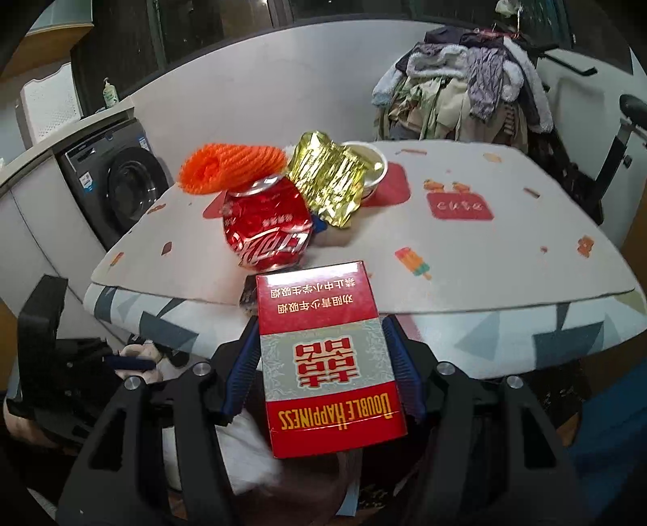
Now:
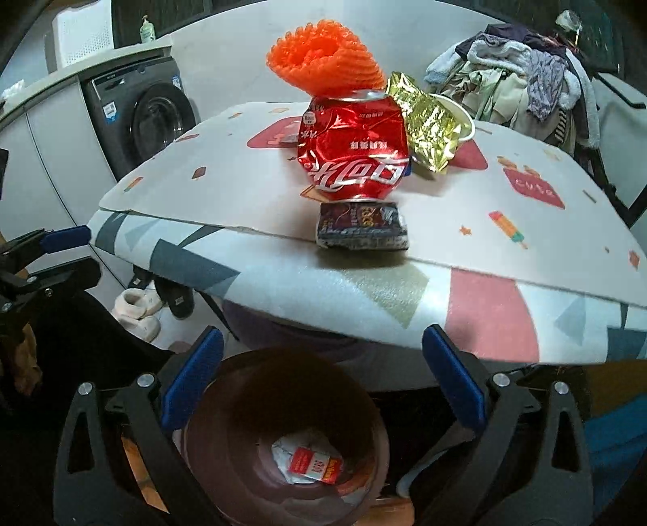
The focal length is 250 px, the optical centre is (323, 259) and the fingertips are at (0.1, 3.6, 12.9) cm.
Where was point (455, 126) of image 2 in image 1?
[364, 172]
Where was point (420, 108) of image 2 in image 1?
[327, 166]
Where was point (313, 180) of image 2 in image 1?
[239, 257]
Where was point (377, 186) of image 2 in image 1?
[285, 255]
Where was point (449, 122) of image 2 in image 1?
[358, 171]
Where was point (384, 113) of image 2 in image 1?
[282, 193]
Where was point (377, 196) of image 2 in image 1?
[288, 262]
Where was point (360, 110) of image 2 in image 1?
[262, 196]
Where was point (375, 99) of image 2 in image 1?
[273, 184]
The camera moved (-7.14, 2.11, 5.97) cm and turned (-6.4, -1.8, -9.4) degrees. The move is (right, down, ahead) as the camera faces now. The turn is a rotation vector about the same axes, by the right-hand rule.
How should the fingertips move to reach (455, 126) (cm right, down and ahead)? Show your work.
In image 1: (364, 172)
Lens distortion: too large to triangulate
Estimated depth ≈ 23.2 cm
Right of the camera ≈ 15.5 cm
Down from the camera ≈ -15.6 cm
From the fingertips = (right, down, depth) − fingertips = (15.5, -15.6, 23.2) − (0.1, 3.6, 12.9) = (15.4, -19.2, 10.3) cm
Between the fingers? no
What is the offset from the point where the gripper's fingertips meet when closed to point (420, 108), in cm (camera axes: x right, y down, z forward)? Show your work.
In image 1: (327, 166)
Lens distortion: too large to triangulate
Estimated depth ≈ 22.2 cm
Right of the camera ≈ 10.6 cm
Down from the camera ≈ -16.5 cm
From the fingertips = (right, down, depth) − fingertips = (10.6, -16.5, 22.2) − (0.1, 3.6, 12.9) = (10.5, -20.1, 9.3) cm
Between the fingers? no
